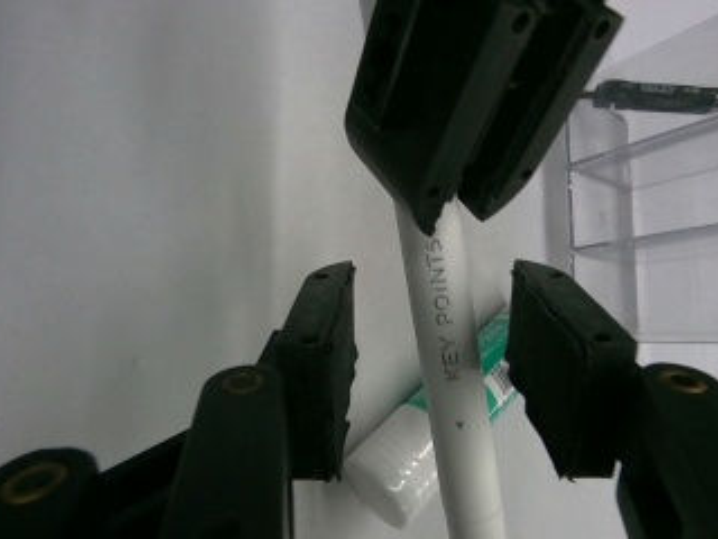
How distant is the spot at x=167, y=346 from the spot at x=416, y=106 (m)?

About 0.092 meters

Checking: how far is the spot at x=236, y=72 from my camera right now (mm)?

About 148 millimeters

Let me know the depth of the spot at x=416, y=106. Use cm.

About 7.3 centimeters

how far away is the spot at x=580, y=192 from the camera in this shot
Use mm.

About 227 millimeters

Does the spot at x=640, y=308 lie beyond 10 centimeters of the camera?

Yes

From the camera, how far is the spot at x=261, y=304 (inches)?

About 5.7 inches

